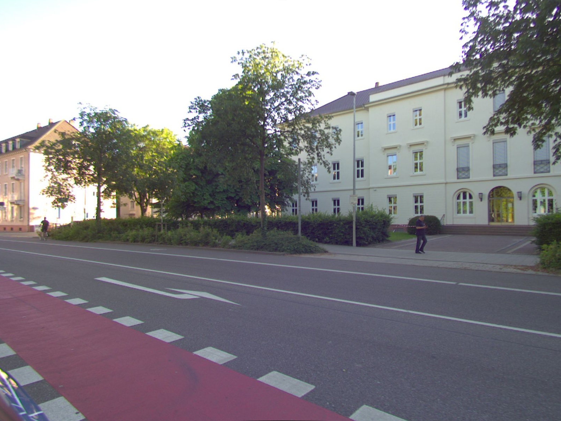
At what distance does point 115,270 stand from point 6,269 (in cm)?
378

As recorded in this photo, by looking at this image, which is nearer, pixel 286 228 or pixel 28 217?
pixel 286 228

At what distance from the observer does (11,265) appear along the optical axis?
12.0 metres

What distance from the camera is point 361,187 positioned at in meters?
37.3

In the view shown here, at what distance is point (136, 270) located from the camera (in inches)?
406

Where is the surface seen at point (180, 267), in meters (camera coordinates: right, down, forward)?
(-3.15, 1.75, 11.05)

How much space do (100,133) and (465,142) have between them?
98.0ft

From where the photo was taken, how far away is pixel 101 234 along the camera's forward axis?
27144mm

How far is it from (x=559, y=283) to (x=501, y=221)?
931 inches

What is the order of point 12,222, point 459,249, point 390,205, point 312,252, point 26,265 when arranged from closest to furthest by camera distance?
point 26,265 < point 312,252 < point 459,249 < point 390,205 < point 12,222

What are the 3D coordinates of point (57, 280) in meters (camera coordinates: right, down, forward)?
(-5.45, 1.67, 8.64)

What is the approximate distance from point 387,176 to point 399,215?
410cm

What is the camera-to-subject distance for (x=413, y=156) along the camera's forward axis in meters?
33.4

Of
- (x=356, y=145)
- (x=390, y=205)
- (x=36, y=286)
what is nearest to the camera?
(x=36, y=286)

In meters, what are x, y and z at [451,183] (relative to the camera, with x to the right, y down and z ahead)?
(15.24, -2.35, 30.99)

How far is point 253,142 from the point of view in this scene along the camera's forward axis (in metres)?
18.5

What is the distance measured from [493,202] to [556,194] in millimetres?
5582

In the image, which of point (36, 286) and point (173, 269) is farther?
point (173, 269)

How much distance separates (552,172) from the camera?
85.9 feet

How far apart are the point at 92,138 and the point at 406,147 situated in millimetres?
27366

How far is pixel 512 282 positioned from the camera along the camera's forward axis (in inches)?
329

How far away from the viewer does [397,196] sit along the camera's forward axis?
3420 cm

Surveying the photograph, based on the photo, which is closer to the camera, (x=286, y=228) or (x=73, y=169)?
(x=286, y=228)
